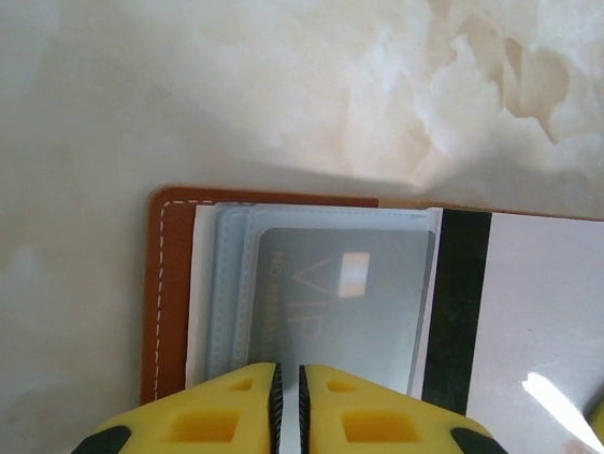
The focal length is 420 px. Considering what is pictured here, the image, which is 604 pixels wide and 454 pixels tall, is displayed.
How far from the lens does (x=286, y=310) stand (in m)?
0.094

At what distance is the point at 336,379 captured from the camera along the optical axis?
3.20 inches

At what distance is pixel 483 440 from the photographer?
0.200 feet

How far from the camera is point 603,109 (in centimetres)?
16.9

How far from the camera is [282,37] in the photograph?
3.67 inches

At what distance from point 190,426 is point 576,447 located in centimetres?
11.3

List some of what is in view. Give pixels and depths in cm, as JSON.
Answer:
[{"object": "white card", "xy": [552, 302], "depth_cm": 11.4}, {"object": "grey card", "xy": [343, 302], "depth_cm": 10.2}]

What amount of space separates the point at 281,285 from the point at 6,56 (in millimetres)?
65

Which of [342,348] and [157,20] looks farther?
[342,348]

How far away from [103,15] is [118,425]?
0.229 feet

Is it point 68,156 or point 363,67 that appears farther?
point 363,67

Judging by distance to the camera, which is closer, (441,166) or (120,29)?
(120,29)

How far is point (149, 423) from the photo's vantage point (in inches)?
2.51

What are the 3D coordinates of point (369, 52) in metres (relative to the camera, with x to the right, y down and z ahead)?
(0.017, -0.044, 0.106)

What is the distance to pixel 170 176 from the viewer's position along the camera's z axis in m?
0.086

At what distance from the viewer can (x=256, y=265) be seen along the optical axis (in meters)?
0.090

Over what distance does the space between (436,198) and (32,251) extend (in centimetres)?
10.5

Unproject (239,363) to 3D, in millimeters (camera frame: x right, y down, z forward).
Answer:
(-14, 30, 92)
